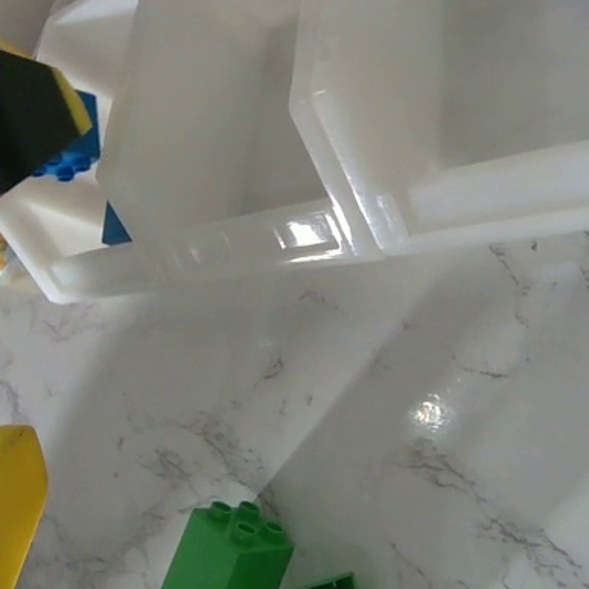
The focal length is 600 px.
1. Along the viewing direction, how far away is the green brick near (230, 547) in inches?
8.8
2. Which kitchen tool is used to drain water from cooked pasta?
A colander
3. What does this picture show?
A close view of white plastic bins, one with blue pieces inside, on a marbled surface with green toy bricks nearby and a yellow object at the left edge.
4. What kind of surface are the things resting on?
A white and grey marbled surface
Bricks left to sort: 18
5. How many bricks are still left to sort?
18 bricks
